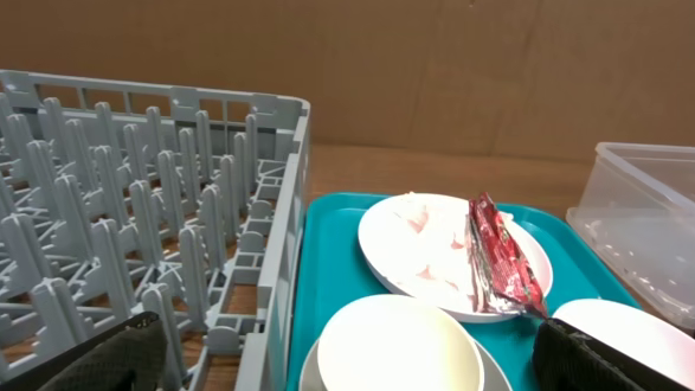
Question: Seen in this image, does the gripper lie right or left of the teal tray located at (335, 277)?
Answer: right

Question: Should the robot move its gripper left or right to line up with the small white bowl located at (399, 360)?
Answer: right

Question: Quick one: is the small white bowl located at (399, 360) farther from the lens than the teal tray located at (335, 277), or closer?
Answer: closer

